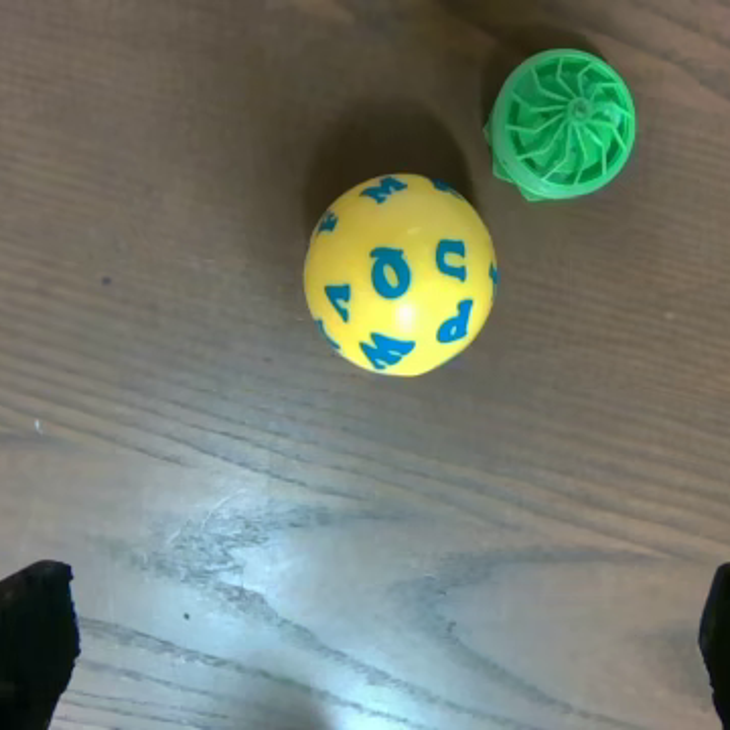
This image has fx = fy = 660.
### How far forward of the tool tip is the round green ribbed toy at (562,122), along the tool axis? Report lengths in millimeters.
~170 millimeters

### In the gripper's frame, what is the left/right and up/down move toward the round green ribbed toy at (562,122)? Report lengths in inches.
2.5 inches to the right, 1.9 inches up

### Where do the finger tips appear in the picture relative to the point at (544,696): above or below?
above

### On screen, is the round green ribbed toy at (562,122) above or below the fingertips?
above

